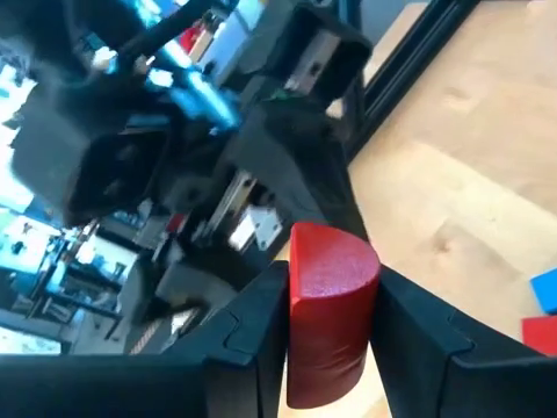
Input: Quick one: the spot at pixel (x=261, y=195) nearer the lens than the spot at pixel (x=116, y=400)?
Output: No
Input: Depth to the red block at (x=327, y=308), please. Tell me briefly.
Output: 80 mm or so.
Input: Let me check the distance from the red block at (x=327, y=308) to the spot at pixel (x=116, y=400). Tell me briefly.
Output: About 51 mm apart.
Input: Is the spot at pixel (x=316, y=81) farther from the camera than the spot at pixel (x=288, y=350), or is it the other way around? Answer in a sentence.
Output: I'd go with the spot at pixel (x=316, y=81).
Input: Range to the spot at pixel (x=99, y=29)? Tell me briefly.
Output: Around 171 mm.
